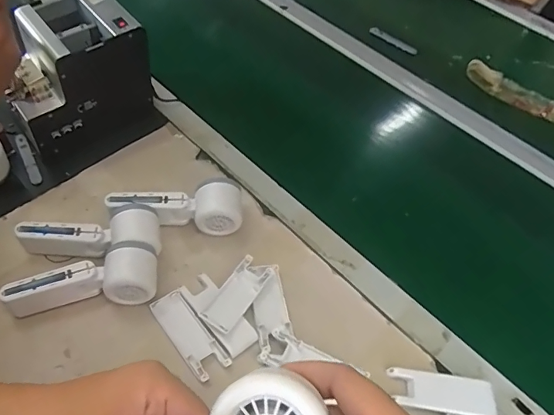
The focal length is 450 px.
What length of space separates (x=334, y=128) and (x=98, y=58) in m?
1.317

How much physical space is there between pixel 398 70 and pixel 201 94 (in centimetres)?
77.0

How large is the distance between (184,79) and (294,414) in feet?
5.028

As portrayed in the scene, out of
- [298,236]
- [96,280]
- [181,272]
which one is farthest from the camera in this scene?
[298,236]

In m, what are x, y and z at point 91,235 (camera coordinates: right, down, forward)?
(-0.214, 0.032, 0.488)

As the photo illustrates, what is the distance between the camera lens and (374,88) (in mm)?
1679

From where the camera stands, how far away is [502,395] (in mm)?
500

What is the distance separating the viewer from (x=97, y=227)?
0.493 metres

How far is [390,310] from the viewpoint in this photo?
54.2 cm

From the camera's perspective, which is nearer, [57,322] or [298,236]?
[57,322]

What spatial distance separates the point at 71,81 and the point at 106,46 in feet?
0.199

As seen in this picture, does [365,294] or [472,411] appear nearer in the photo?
[472,411]

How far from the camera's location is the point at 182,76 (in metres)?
1.581

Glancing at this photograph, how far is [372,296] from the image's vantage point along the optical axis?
55.1 centimetres

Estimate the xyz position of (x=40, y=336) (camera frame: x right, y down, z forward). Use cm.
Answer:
(-26.7, 14.6, 46.1)

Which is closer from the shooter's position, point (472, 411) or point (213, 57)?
point (472, 411)

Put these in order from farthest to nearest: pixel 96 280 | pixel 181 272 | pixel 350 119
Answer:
pixel 350 119 → pixel 181 272 → pixel 96 280

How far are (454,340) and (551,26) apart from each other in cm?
72.7

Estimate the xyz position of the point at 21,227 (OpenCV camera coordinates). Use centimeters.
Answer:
(-29.6, 2.2, 47.9)

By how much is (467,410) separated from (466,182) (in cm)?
69.0

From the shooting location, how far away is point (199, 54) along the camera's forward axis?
1.561 metres

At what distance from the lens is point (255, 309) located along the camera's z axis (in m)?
0.504

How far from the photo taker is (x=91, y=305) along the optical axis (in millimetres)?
479
